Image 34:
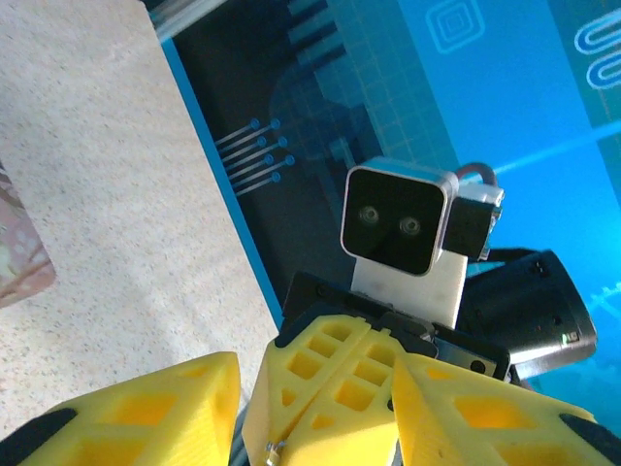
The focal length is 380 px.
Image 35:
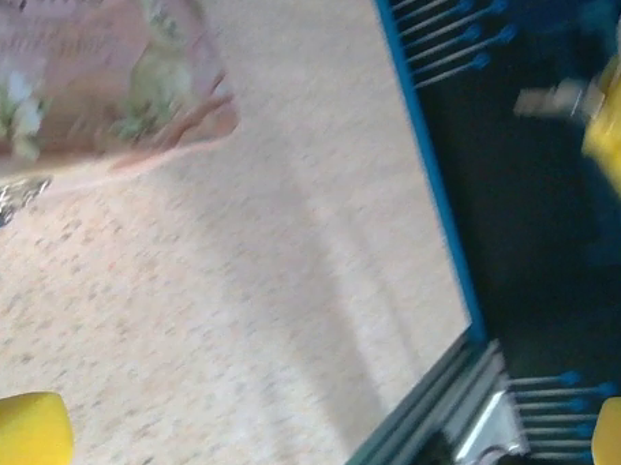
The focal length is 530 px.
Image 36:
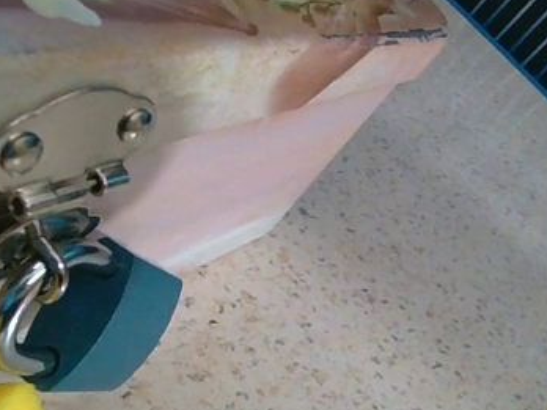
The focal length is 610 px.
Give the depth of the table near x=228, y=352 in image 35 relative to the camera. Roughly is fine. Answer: It's roughly 36 centimetres from the lens.
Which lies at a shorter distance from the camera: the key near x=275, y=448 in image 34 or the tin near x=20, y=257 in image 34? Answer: Going with the key.
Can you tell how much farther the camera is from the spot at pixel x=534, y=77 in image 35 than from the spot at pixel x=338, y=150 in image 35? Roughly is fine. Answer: It's 12 centimetres deeper.
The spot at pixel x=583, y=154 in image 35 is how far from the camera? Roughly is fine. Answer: I'd say 62 centimetres.
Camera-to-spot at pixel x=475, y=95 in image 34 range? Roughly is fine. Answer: Roughly 61 centimetres from the viewpoint.
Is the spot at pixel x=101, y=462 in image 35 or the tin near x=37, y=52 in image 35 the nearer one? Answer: Closer: the tin near x=37, y=52 in image 35
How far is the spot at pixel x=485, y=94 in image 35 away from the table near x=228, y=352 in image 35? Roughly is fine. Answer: Approximately 50 centimetres.
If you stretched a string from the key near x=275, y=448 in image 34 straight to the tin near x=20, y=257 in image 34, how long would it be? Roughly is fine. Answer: Roughly 27 centimetres.
